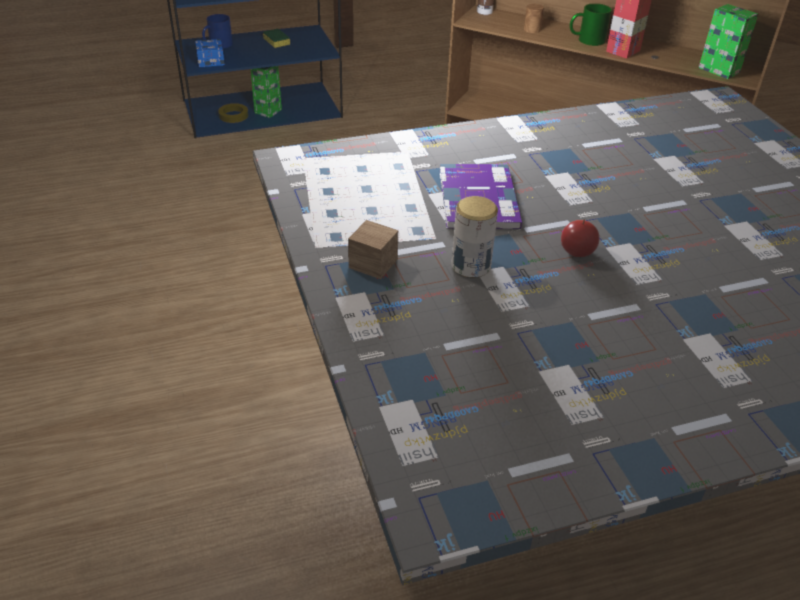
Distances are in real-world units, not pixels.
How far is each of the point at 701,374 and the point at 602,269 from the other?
26.2 cm

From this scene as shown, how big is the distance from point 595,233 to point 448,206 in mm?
270

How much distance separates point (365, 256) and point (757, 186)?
0.81 metres

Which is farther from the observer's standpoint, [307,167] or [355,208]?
[307,167]

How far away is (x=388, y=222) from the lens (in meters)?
1.45

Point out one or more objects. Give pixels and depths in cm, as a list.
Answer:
- can (474, 236): 128.0 cm
- book (483, 185): 152.6 cm

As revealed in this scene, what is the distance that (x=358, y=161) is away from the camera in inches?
63.34

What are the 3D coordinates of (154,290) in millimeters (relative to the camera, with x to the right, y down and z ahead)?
(-706, -27, 2338)

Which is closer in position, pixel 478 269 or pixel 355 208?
pixel 478 269

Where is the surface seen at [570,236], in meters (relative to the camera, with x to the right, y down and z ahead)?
(0.284, -0.106, 1.357)

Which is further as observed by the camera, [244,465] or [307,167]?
[244,465]

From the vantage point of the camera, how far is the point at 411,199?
151.1 centimetres

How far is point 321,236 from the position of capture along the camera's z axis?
1.42 meters

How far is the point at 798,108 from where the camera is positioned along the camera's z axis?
3.31m

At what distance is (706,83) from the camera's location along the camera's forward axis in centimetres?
235.0

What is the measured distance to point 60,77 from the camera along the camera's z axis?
3.35 metres

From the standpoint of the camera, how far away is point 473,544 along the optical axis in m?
0.96

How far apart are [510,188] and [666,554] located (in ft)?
2.80
